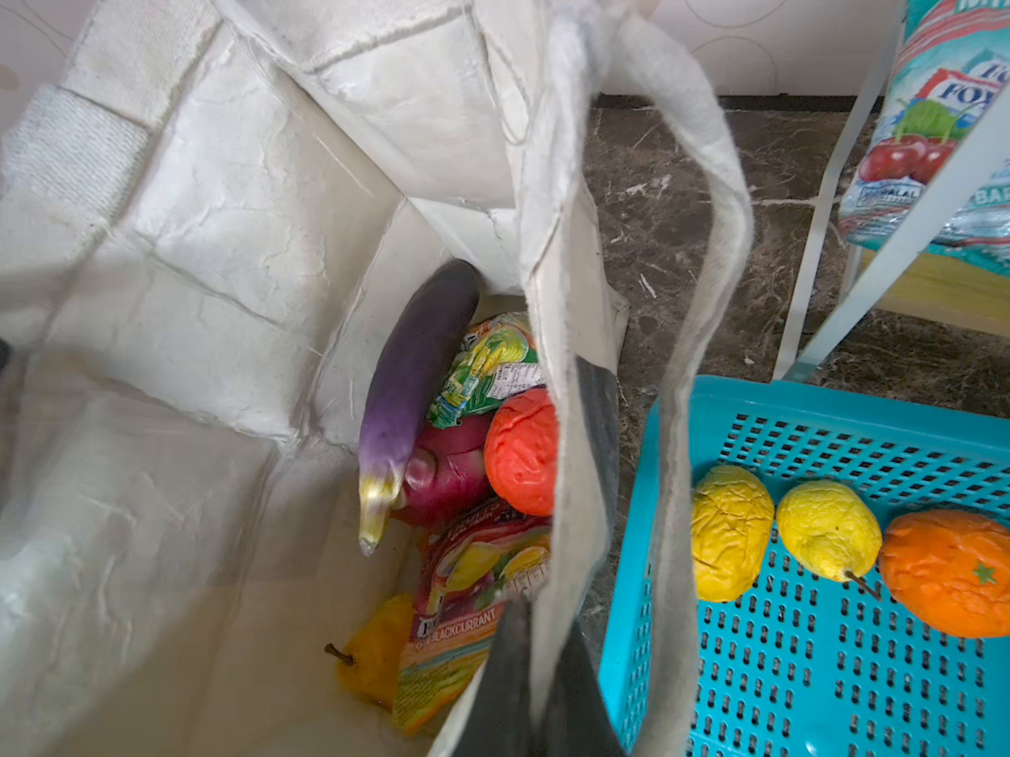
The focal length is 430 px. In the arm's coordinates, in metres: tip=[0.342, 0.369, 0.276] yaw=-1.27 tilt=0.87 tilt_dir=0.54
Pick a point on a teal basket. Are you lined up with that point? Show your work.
Teal basket: pixel (926, 437)
Going straight down, the gripper lands at: (613, 571)
Gap right in the image ≈ 0.163 m
Gap up in the image ≈ 0.058 m
Image right, in the arm's axes = (cos(yaw), sin(yaw)) = (cos(-1.27), sin(-1.27)) = (0.296, -0.955)
Image up, in the arm's axes = (-sin(yaw), cos(yaw)) = (0.955, 0.296)
Move = gap right · image right + gap up · image up = 0.163 · (0.296, -0.955) + 0.058 · (0.955, 0.296) = (0.104, -0.138) m
New position = tip + move = (0.342, 0.369) + (0.104, -0.138) = (0.446, 0.231) m
Length of the move = √(0.104² + (-0.138)²) = 0.173 m
Lined up (within 0.02 m)? 0.173 ≥ 0.02, so no
